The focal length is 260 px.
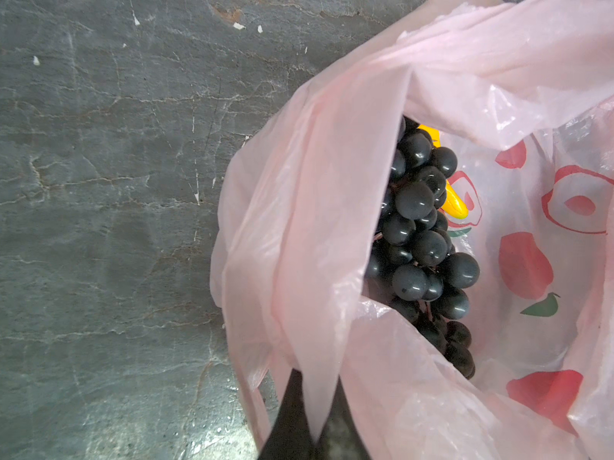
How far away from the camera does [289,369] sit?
0.085 meters

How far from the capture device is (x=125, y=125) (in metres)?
0.143

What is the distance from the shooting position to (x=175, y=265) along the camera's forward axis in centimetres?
14.2

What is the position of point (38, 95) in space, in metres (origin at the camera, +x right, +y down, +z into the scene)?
(-0.136, -0.064, 0.133)

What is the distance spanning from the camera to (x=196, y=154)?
15.2cm

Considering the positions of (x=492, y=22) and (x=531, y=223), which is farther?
(x=531, y=223)

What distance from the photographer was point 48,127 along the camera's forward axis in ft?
0.436

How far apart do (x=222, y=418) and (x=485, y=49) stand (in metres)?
0.194

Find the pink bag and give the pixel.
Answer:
[306, 199]

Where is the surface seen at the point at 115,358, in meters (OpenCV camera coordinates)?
(-0.092, 0.058, 0.130)

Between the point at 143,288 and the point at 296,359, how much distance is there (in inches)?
3.89

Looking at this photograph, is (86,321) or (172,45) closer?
(86,321)

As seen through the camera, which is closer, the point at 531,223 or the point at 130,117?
the point at 130,117

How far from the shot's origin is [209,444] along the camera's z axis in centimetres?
13.7

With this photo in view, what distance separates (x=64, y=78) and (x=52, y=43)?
0.062ft

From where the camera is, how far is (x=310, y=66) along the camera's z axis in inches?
7.19

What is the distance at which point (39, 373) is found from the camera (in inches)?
4.78

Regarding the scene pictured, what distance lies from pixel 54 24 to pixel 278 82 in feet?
0.399
